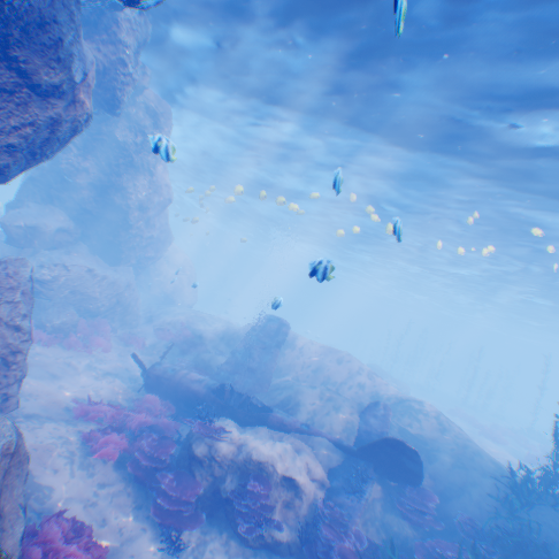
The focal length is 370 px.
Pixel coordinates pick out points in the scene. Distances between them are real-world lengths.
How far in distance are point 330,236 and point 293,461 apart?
2958 centimetres

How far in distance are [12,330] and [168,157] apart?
6.08 metres

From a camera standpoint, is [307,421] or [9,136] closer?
[9,136]

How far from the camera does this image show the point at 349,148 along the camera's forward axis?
1797 cm

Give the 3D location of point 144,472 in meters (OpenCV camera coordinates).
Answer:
(-3.69, 5.24, 9.76)

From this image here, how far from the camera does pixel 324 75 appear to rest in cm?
1315

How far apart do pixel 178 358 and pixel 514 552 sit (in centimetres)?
1421

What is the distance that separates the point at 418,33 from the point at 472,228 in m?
15.3

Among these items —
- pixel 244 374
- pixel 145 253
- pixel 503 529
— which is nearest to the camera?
pixel 503 529

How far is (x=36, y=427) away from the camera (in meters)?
9.62

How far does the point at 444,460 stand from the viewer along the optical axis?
12.9 m

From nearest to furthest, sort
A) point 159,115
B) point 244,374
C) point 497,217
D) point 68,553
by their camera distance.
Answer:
point 68,553, point 244,374, point 159,115, point 497,217

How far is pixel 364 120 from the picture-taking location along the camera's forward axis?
15.1m

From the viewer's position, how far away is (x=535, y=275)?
2792cm

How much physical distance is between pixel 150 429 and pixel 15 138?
351 inches

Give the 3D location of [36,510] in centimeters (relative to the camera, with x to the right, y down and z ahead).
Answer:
(-519, 492, 755)

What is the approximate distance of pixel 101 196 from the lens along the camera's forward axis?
1962cm

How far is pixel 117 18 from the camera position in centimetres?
1210

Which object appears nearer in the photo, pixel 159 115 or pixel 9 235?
pixel 9 235

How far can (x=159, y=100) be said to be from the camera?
1903 cm

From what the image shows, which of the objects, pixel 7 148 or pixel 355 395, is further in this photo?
pixel 355 395

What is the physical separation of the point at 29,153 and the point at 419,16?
32.6 feet

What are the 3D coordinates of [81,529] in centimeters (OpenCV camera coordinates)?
(-403, 508, 721)
